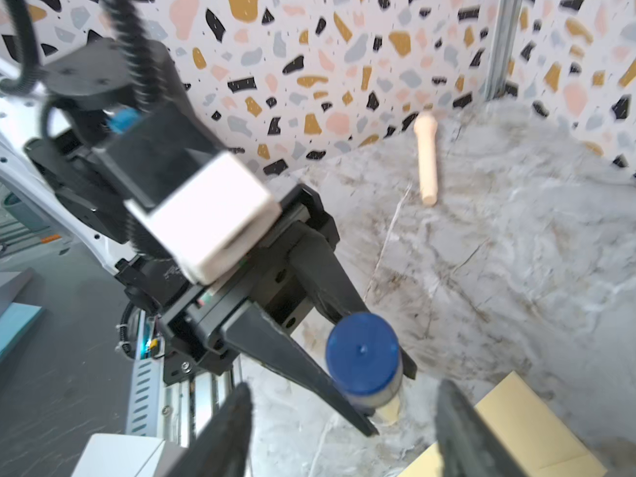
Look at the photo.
The width of the small blue cap near column 363, row 351 is twenty-eight millimetres.
Looking at the pale wooden handle and the envelope near column 551, row 456, the one further back is the pale wooden handle.
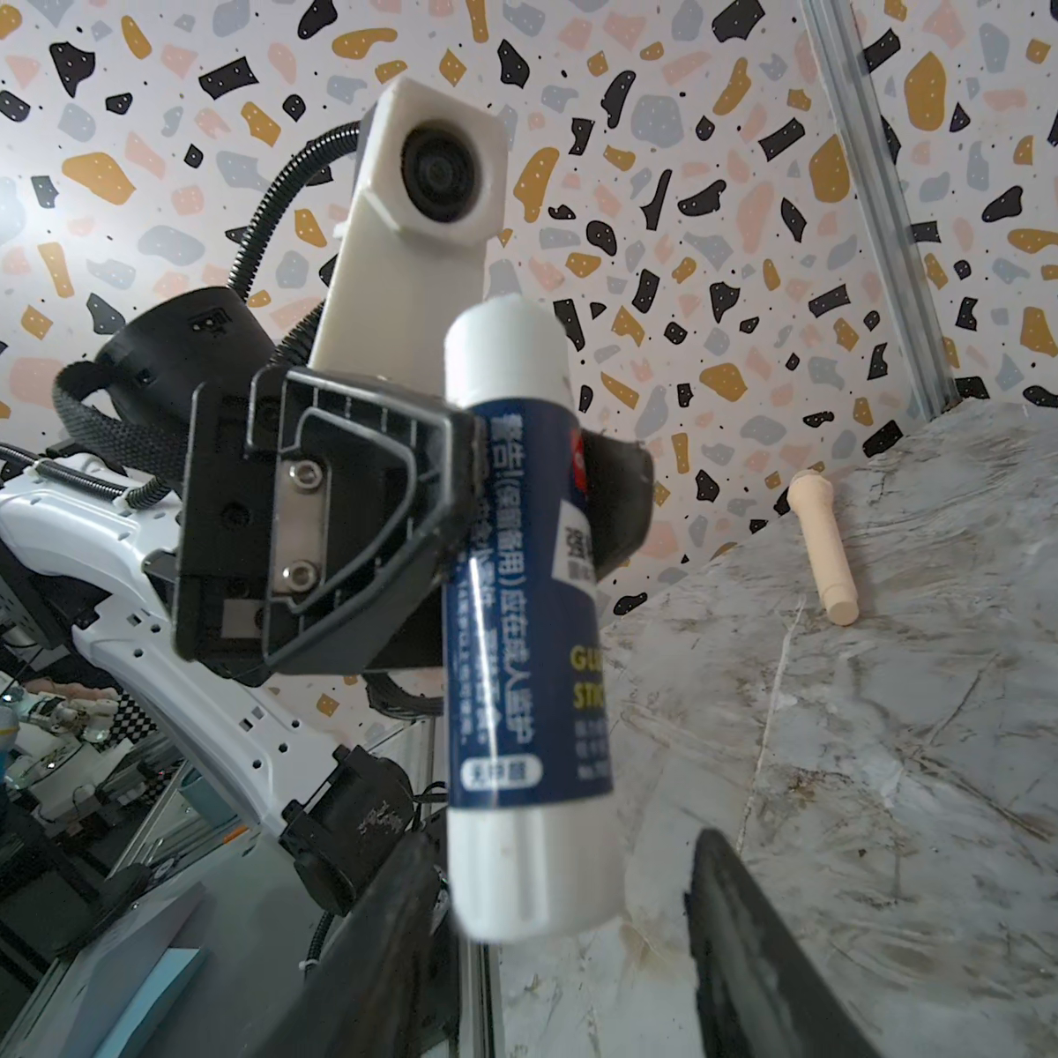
The width of the glue stick near column 531, row 817 is twenty-three millimetres.
Looking at the wooden roller and the glue stick near column 531, row 817, the one further back is the wooden roller.
